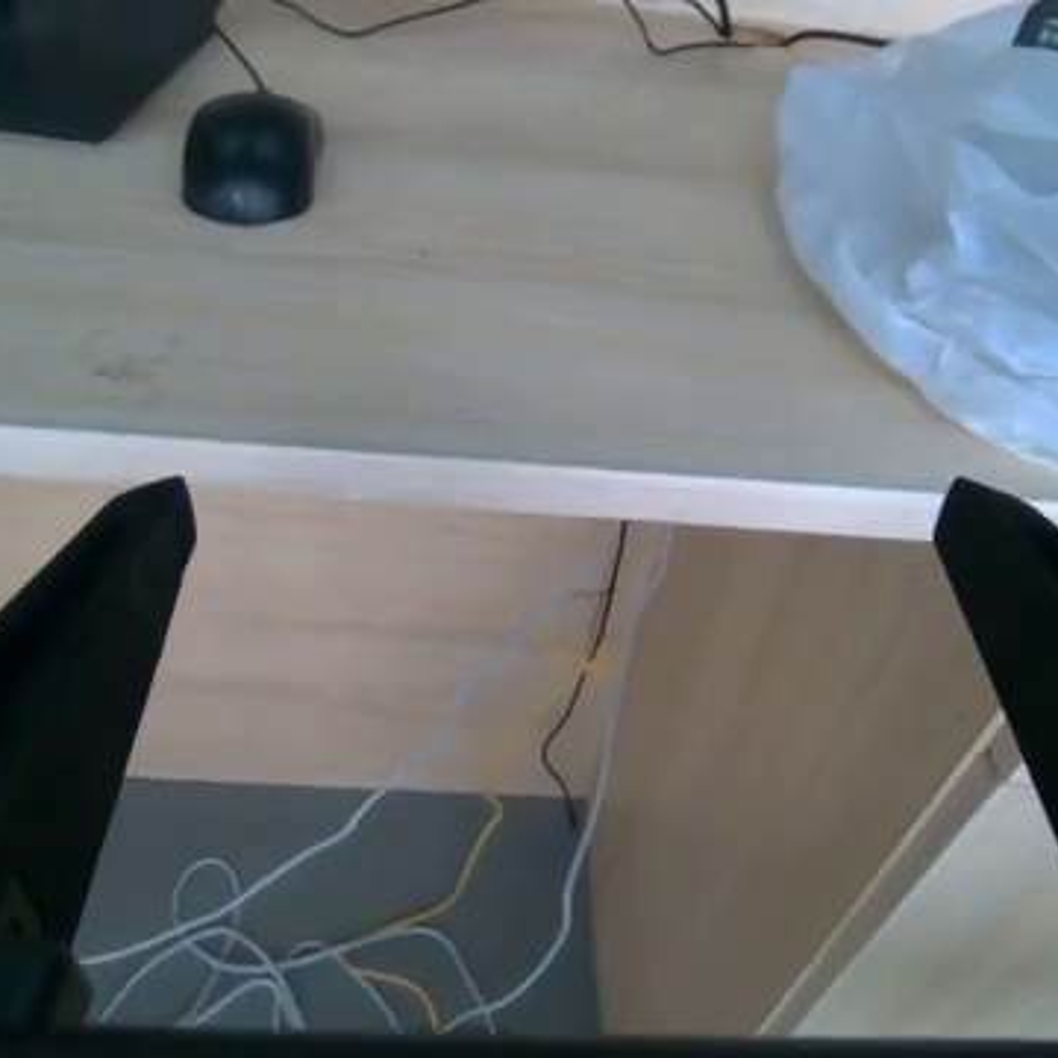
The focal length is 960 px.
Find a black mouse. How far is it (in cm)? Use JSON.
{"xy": [251, 148], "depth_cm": 38.7}
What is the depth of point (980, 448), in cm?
33.2
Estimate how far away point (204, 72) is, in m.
0.498
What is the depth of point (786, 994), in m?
0.641
